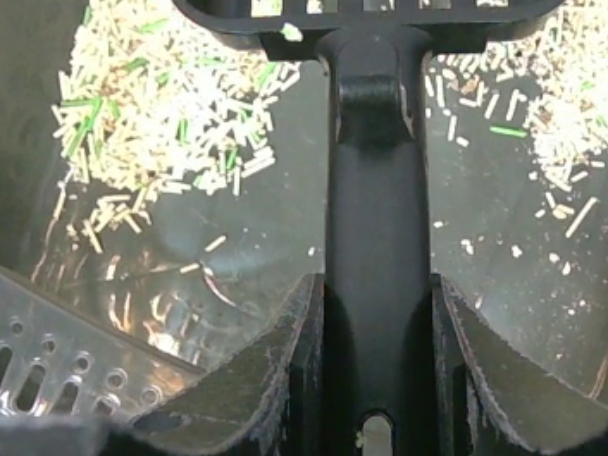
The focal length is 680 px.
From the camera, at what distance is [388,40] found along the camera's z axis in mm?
143

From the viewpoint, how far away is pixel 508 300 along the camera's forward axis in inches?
9.26

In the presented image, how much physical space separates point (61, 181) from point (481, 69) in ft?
0.52

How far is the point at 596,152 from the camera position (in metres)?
0.23

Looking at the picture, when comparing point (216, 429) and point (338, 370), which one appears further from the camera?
point (338, 370)

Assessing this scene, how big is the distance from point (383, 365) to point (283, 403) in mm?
44

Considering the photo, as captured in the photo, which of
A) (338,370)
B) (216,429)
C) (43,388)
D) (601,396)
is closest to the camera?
(216,429)

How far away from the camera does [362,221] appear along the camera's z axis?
13.7 centimetres

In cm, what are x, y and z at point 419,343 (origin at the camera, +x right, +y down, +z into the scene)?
(2.2, 2.2, 12.8)

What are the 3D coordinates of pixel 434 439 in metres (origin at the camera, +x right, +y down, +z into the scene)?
(0.024, 0.038, 0.121)

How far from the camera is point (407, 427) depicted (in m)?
0.12

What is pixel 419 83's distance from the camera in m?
0.15

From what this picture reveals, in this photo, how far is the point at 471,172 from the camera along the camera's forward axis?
0.24 metres

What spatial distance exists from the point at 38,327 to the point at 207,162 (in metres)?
0.09

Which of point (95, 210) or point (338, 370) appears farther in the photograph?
point (95, 210)

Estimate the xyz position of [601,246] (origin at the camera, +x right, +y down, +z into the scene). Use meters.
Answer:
(0.107, 0.007, 0.231)

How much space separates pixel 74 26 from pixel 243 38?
4.69 inches

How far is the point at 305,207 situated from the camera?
24.5cm

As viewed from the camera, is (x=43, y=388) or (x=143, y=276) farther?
(x=143, y=276)

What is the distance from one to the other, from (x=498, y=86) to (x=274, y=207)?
9.2cm

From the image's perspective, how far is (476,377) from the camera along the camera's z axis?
3.51 inches

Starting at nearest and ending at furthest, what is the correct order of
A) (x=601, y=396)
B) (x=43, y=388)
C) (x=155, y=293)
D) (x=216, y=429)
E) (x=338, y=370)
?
(x=216, y=429), (x=338, y=370), (x=43, y=388), (x=601, y=396), (x=155, y=293)

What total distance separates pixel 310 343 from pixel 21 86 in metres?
0.17
